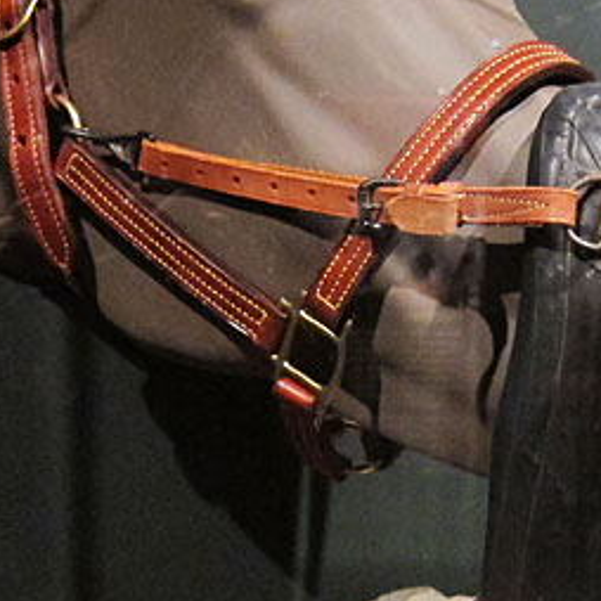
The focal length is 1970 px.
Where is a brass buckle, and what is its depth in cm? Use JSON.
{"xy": [301, 372], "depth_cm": 99.5}
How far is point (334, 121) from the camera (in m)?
0.967
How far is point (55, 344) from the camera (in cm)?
126.5
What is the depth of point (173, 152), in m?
1.002
